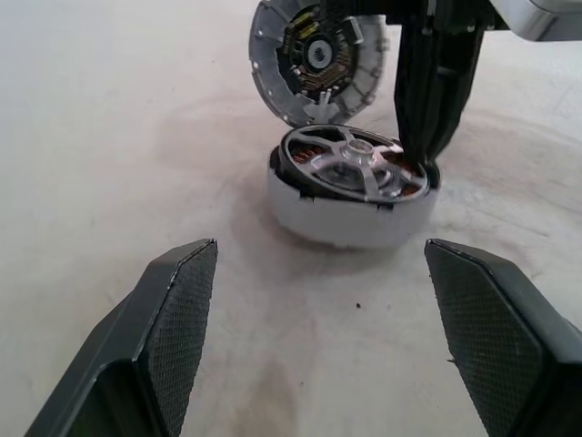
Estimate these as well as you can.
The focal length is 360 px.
Q1. What's the range from the camera to the motor housing seen at (350, 218) in inches? Round it. Spell it out.
A1. six inches

Q2. The spot at (290, 194) or the spot at (162, 344): which one is farther away from the camera?
A2. the spot at (290, 194)

Q3. Tell me the distance from the viewpoint to the spoked rotor seen at (354, 166). (Unit: inches) Round it. Spell it out.
A3. seven inches

Q4. From the camera, how far is the lid seen at (313, 60) in inches? Round it. Spell it out.
A4. seven inches

